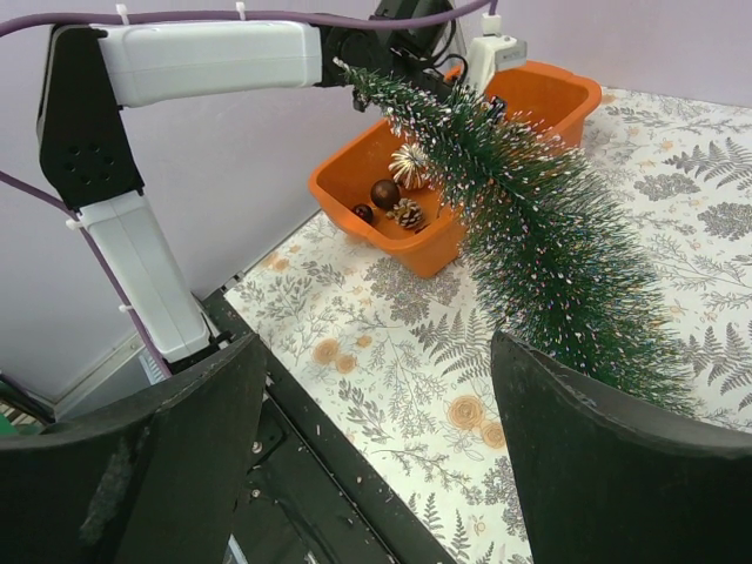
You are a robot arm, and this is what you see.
left shift needed to align gripper with the tree at (562,273)?
no
How deep is the tree at (562,273) relative to the fingertips, in the gripper's pointing direction in cm?
8.0 centimeters
